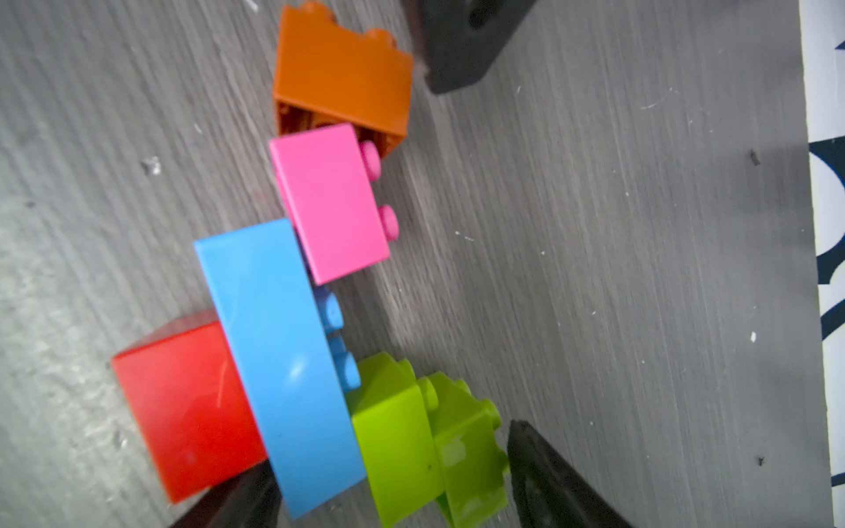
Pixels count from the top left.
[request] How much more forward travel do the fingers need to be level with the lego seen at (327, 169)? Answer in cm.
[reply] 0.9 centimeters
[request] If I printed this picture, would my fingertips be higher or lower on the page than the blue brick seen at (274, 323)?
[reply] lower
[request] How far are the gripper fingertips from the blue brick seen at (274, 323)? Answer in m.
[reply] 0.058 meters
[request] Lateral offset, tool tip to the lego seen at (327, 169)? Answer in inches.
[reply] left: 0.8 inches
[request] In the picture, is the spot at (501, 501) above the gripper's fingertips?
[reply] no
